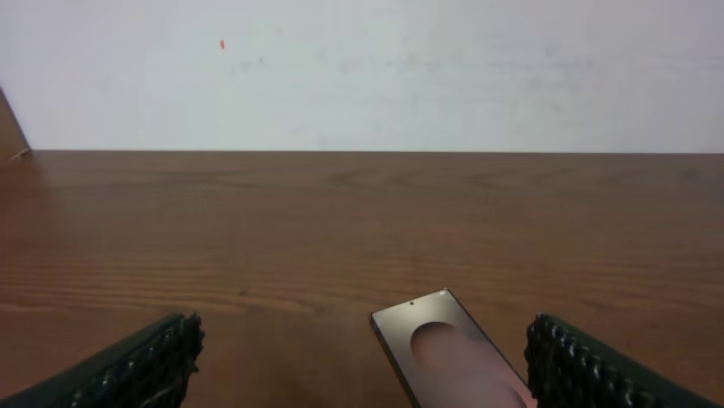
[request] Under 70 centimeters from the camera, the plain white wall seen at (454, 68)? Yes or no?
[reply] Yes.
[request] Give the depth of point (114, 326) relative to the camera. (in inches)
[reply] That's 11.7 inches.
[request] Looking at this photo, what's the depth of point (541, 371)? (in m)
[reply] I'd estimate 0.095 meters.
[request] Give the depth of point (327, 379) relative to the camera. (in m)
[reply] 0.262 meters from the camera.
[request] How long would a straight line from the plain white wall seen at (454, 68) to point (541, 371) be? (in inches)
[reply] I'd say 20.8 inches.
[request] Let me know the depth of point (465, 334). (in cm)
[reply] Somewhere near 28.6 centimeters.
